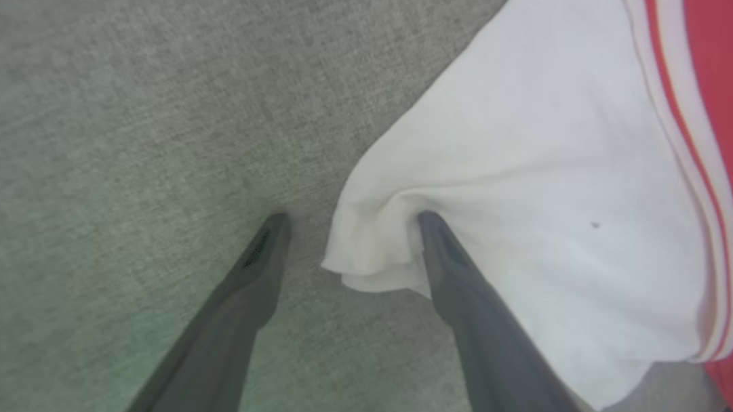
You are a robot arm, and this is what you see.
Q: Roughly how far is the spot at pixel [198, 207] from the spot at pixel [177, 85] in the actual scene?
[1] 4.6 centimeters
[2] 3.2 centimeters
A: [2] 3.2 centimeters
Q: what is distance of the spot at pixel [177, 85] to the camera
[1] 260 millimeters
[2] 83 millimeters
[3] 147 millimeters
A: [2] 83 millimeters
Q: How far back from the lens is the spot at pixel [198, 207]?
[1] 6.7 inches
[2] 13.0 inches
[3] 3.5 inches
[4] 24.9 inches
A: [3] 3.5 inches
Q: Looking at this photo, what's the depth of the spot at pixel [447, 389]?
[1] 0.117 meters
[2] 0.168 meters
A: [1] 0.117 meters
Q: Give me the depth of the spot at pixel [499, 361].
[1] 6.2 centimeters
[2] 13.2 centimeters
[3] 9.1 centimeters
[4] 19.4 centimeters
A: [1] 6.2 centimeters
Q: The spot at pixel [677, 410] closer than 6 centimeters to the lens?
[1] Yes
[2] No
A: [2] No
